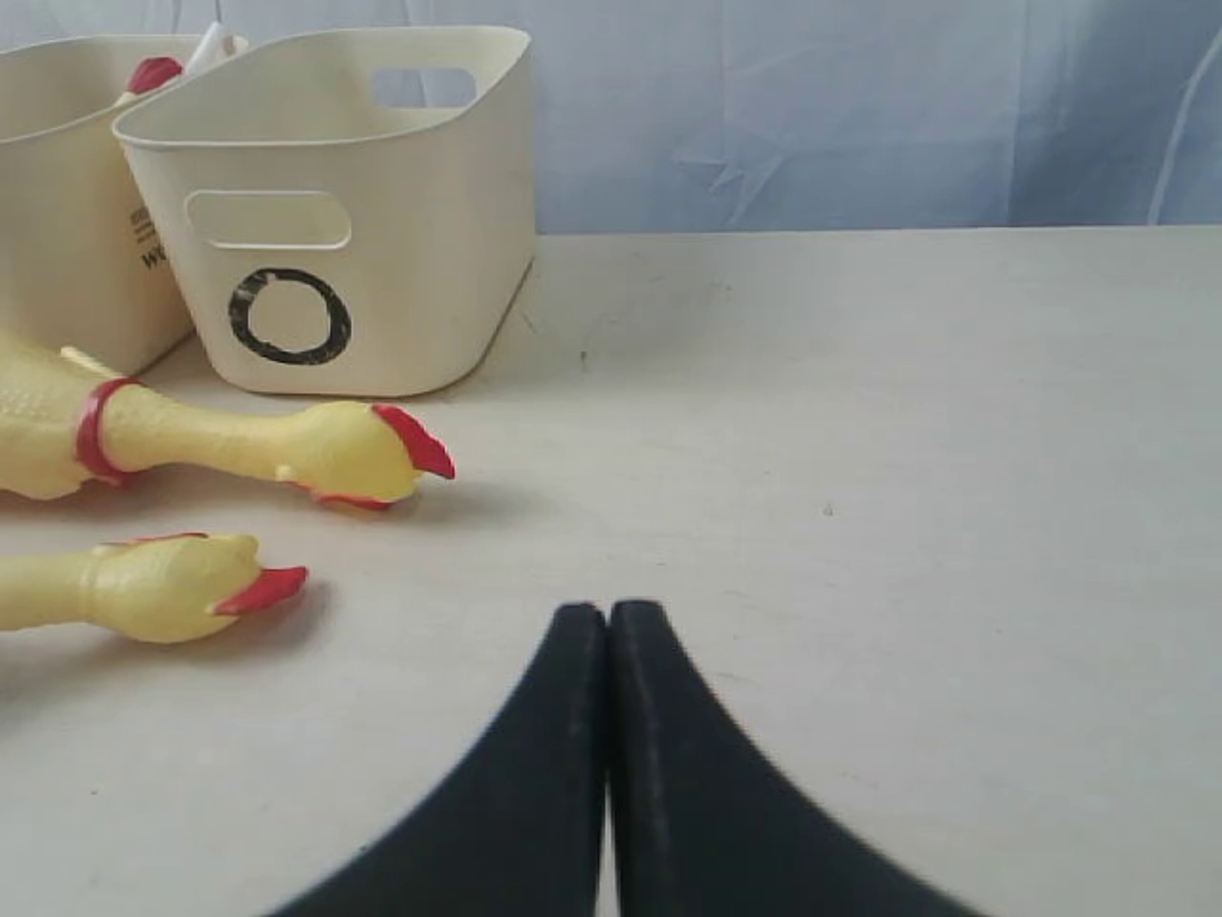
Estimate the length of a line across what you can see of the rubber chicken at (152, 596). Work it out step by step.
True size ≈ 3.9 cm
Edges: (145, 539), (159, 643)
Apparent size = √((159 − 145)² + (643 − 539)²) = 105 px
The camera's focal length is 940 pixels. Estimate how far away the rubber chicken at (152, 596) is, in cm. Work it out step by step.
Distance from the camera = focal length × true size ÷ apparent size = 940 × 3.9 ÷ 105 = 34.9 cm
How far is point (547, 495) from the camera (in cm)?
43.3
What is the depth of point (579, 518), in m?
0.419
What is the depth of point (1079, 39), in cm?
69.5
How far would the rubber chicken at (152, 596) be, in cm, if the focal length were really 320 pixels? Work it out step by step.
Distance from the camera = focal length × true size ÷ apparent size = 320 × 3.9 ÷ 105 = 11.9 cm
